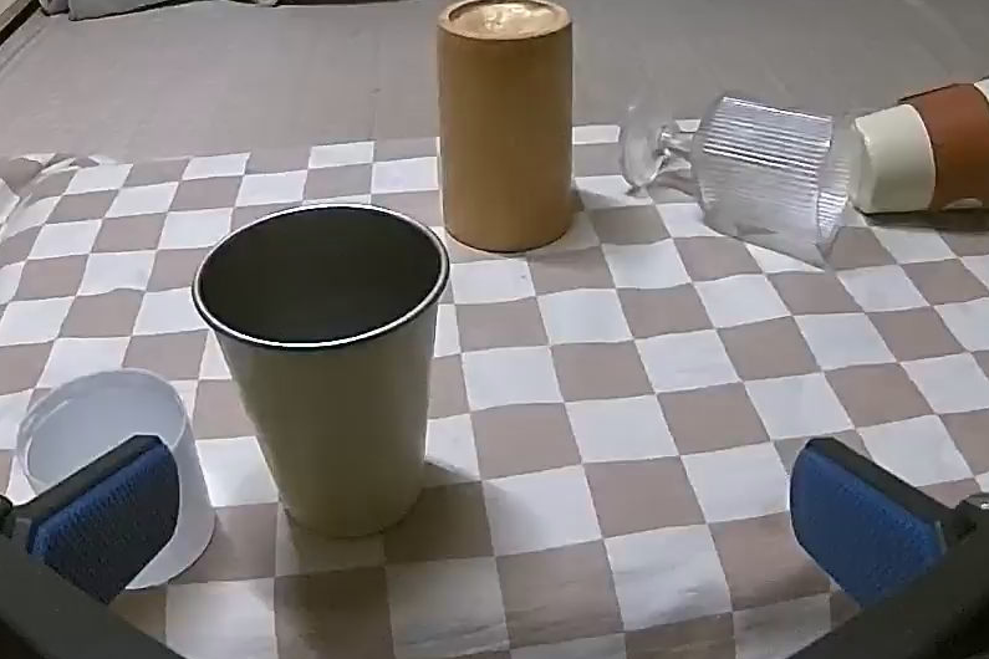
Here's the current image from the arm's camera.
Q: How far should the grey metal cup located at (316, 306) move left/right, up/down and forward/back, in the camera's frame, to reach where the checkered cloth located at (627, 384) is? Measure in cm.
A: right by 12.1 cm, down by 3.9 cm, forward by 6.3 cm
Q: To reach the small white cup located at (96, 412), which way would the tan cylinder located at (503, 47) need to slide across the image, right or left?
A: left
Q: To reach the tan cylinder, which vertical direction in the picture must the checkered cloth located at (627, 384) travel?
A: up
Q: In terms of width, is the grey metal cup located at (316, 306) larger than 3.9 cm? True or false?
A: true
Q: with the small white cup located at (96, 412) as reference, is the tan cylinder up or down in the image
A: up
